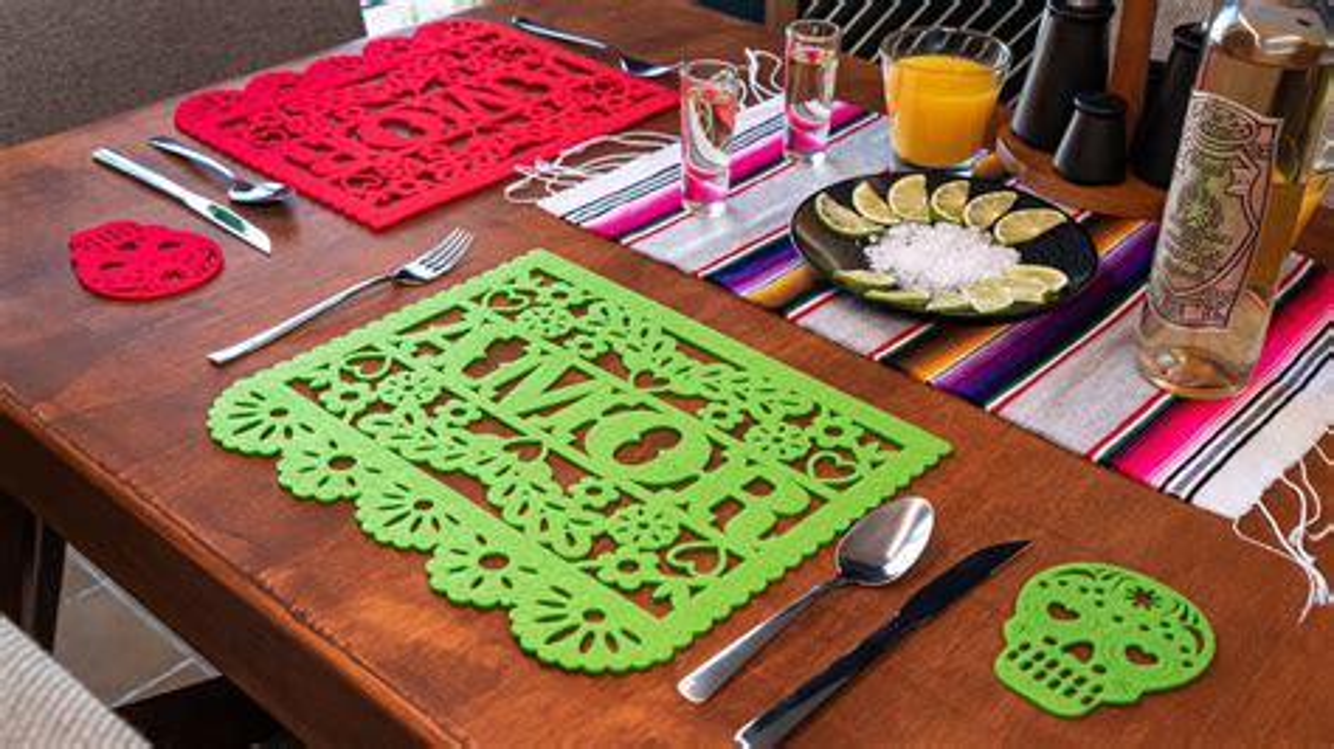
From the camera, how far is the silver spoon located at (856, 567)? 3.9ft
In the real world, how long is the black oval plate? 0.7ft
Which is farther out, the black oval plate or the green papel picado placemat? The black oval plate
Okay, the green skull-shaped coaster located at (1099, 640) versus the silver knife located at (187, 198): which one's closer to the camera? The green skull-shaped coaster
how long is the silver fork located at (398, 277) 0.6ft
